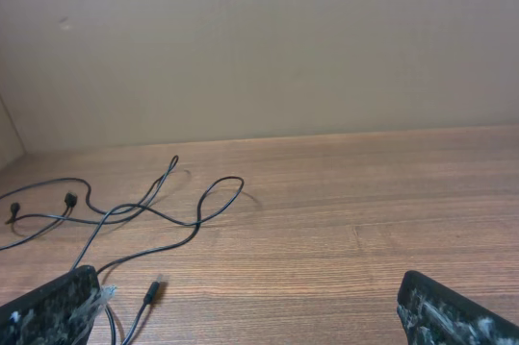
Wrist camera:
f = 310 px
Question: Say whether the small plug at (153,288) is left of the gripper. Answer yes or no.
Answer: Yes

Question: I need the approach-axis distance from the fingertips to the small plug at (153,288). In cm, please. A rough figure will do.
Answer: 16 centimetres

